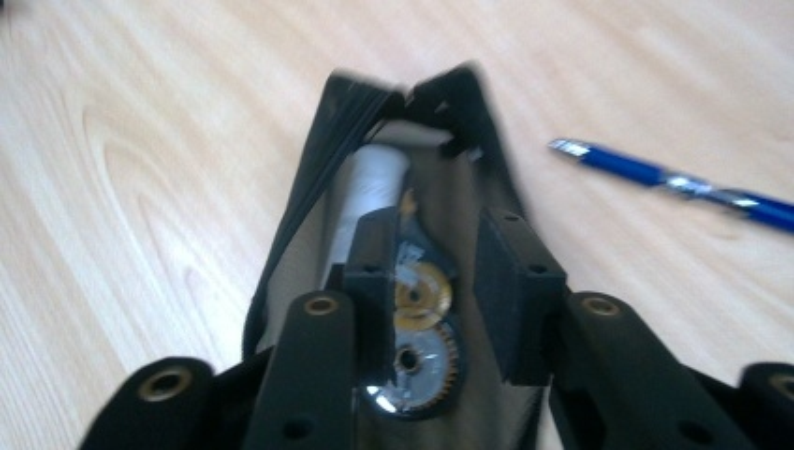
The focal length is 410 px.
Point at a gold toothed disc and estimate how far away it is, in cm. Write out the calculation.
Pixel: (422, 295)
Edge pixels: (423, 263), (423, 329)
Apparent span = 329 - 263 = 66 px
Real span ≈ 2.8 cm
Depth = focal length * real span / apparent span = 410 * 2.8 / 66 = 17.4 cm
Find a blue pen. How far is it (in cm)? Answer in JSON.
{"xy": [764, 210], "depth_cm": 19.5}
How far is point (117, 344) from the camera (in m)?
0.191
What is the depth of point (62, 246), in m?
0.205
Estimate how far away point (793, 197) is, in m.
0.206
